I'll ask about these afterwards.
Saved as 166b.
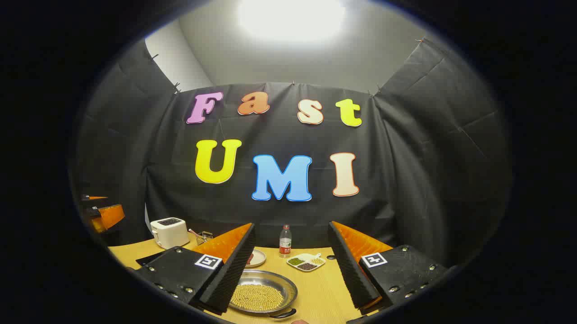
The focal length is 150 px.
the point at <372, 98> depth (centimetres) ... 104
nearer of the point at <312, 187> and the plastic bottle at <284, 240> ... plastic bottle at <284, 240>
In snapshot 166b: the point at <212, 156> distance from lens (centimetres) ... 87
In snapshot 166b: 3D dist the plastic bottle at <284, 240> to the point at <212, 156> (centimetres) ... 73
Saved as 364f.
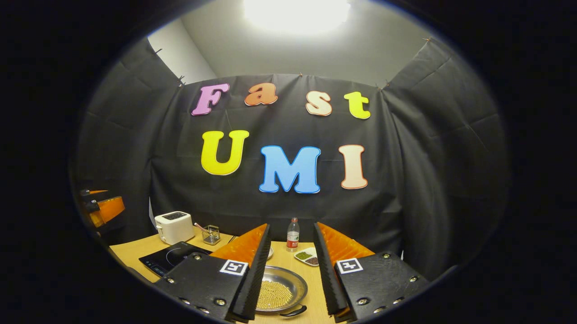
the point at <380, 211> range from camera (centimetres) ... 73
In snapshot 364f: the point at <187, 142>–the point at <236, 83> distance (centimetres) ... 66
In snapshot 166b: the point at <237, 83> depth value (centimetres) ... 105
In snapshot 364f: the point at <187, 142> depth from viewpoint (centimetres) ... 84
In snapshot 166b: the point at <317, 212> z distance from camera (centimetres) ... 80
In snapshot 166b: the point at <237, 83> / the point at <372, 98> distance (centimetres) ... 124
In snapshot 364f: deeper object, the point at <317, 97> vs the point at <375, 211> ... point at <317, 97>
